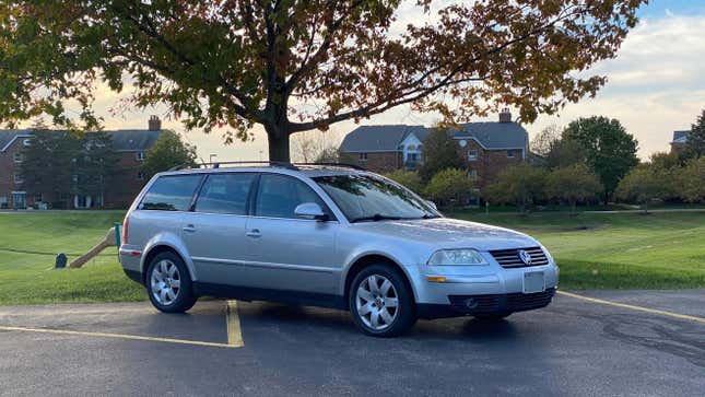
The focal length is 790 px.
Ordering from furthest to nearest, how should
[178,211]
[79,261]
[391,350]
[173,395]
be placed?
[79,261] > [178,211] > [391,350] > [173,395]

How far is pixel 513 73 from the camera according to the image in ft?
41.3

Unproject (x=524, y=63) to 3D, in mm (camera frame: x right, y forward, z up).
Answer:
(2729, 12508, 2138)

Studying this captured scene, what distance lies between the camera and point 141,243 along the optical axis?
9.46 m

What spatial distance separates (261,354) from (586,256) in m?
21.1

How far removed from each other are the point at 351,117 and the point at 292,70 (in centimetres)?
134

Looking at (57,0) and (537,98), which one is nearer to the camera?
(57,0)

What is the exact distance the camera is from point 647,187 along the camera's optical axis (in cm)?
7094

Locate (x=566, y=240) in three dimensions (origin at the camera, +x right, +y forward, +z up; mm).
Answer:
(11782, 43250, -2284)

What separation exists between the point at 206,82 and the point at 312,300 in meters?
4.53

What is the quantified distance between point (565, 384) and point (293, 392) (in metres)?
1.92

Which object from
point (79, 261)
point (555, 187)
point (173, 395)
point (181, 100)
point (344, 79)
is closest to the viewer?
point (173, 395)

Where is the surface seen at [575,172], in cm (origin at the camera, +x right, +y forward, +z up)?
(1979, 6981, 233)

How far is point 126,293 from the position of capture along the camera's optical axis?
11461 mm

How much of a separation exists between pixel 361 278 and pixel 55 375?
2802 millimetres

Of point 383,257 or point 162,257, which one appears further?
point 162,257

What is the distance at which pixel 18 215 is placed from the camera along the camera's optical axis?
68875 millimetres

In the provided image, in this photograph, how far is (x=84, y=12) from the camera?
10.5 metres

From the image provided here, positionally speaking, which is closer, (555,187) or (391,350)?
(391,350)

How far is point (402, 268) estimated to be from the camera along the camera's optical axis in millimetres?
7102

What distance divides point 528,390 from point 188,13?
8.70 meters

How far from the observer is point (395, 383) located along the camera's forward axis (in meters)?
5.66

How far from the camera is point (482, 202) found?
7800 centimetres
